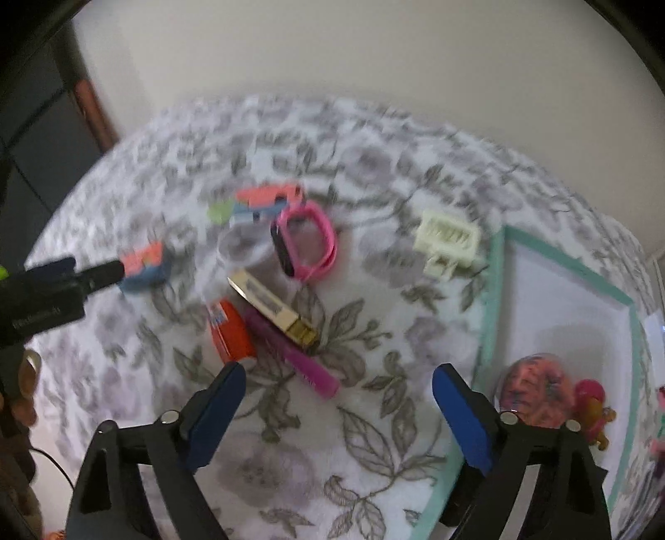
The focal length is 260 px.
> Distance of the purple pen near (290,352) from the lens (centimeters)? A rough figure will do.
16 cm
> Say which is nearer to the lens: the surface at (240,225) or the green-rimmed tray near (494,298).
the green-rimmed tray near (494,298)
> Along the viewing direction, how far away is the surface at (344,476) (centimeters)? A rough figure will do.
14 cm
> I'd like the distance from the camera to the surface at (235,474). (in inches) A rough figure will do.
5 in
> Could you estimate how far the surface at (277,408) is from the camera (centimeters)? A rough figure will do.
16 cm
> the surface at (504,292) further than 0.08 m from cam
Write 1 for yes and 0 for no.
1
